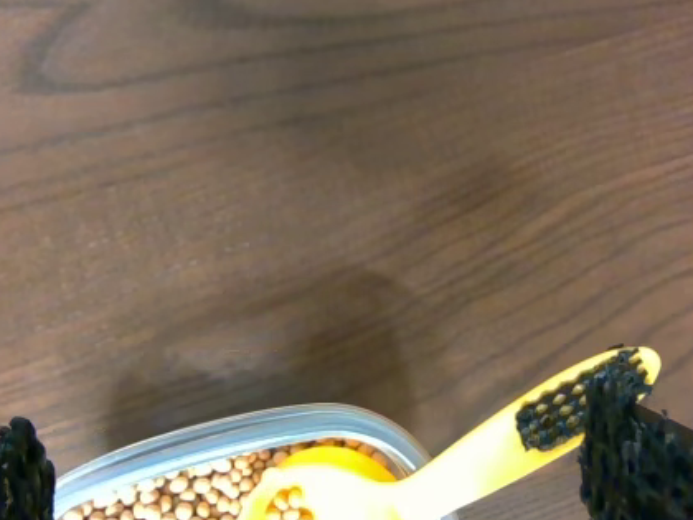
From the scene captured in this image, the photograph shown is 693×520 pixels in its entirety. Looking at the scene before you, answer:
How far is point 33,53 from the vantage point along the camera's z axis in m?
0.257

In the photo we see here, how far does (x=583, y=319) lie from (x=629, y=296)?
0.084ft

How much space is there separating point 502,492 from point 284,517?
0.401 ft

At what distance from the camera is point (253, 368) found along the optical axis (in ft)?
0.830

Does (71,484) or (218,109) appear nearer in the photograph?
(71,484)

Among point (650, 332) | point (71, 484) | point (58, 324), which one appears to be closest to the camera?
point (71, 484)

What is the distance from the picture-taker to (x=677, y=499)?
7.7 cm

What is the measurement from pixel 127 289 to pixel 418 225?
145 mm

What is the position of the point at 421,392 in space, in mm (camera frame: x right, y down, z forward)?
(35, 63, 258)

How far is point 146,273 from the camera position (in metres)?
0.253

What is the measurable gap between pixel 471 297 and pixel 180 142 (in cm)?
16.1

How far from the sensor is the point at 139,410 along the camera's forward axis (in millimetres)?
247

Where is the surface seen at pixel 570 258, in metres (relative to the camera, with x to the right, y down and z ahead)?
(0.108, -0.001, 0.271)

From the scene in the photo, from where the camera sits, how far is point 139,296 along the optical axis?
0.252m

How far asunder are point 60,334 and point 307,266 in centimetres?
12.5

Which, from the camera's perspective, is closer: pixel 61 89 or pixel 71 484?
pixel 71 484

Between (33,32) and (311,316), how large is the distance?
20.0 centimetres

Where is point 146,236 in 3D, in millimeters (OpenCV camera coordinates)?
(-98, -11, 254)

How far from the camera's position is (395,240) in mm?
264

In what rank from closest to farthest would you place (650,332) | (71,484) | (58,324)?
(71,484) → (58,324) → (650,332)

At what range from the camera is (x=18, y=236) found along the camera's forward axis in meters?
0.249

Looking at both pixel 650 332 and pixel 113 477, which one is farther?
pixel 650 332

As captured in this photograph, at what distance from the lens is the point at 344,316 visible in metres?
0.259
